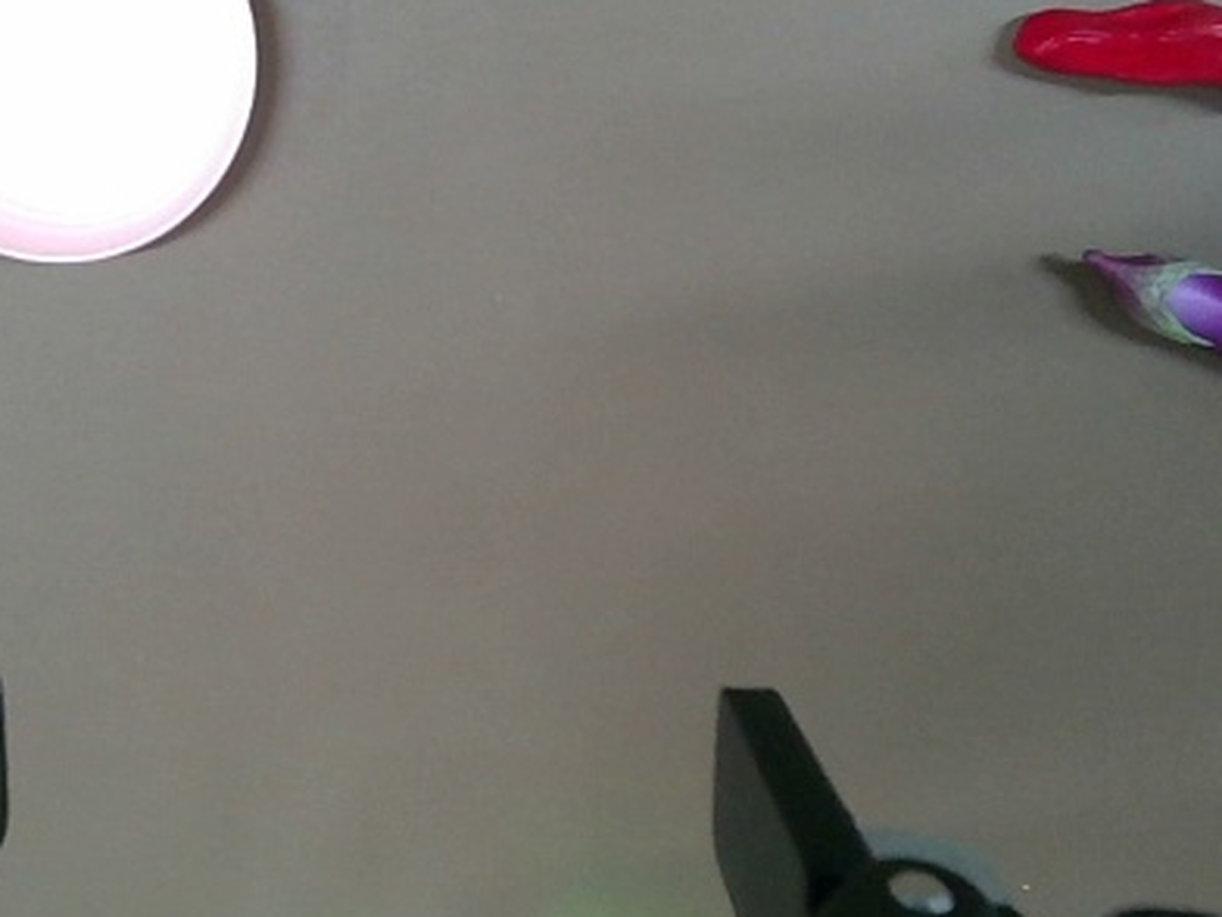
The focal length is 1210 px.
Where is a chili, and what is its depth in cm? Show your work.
Position in the image: (1170, 48)
Edges: (1184, 91), (1204, 0)
Apparent size = √((1204 − 1184)² + (91 − 0)²) = 93 px
True size ≈ 4.1 cm
Distance from the camera = focal length × true size / apparent size = 1210 × 4.1 / 93 = 53.3 cm
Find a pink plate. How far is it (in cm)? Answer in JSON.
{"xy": [51, 48], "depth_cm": 57.9}
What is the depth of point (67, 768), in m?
0.673
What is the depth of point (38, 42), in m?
0.578
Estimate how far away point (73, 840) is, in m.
0.683
